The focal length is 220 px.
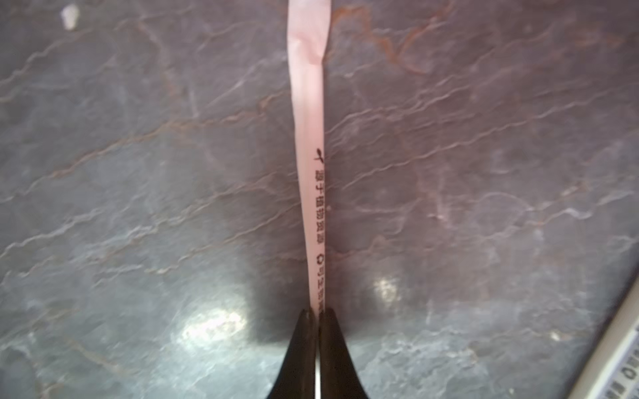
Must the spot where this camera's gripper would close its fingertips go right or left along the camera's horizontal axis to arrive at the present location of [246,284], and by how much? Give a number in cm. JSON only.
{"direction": "left", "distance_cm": 3.0}

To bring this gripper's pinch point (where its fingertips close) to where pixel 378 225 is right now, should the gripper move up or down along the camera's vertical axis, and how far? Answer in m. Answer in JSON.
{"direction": "up", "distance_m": 0.039}

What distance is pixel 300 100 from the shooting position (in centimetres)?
8.5

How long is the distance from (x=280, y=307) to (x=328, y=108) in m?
0.079

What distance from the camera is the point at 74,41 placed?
79 millimetres

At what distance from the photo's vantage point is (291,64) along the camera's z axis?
83 mm

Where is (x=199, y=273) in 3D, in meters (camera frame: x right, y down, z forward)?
(-0.048, 0.030, 0.093)

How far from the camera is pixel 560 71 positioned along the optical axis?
0.288 ft

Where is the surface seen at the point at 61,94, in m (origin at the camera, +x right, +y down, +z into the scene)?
(-0.093, -0.035, 0.081)

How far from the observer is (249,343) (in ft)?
0.321

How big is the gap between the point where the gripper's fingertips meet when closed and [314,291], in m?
0.013

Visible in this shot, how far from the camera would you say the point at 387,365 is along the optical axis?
0.335 feet

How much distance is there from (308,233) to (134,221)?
69 mm

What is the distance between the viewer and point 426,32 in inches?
3.29

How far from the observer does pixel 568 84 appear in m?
0.088

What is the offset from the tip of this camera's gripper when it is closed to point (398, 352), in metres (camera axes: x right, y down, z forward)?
(0.037, 0.015, 0.006)

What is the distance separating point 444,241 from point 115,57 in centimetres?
14.3

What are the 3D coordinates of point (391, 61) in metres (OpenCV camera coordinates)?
(0.029, -0.048, 0.085)

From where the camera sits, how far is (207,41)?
81mm

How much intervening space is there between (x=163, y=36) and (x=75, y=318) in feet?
0.366

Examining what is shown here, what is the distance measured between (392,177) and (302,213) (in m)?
0.039

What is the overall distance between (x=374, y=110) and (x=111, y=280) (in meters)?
0.124
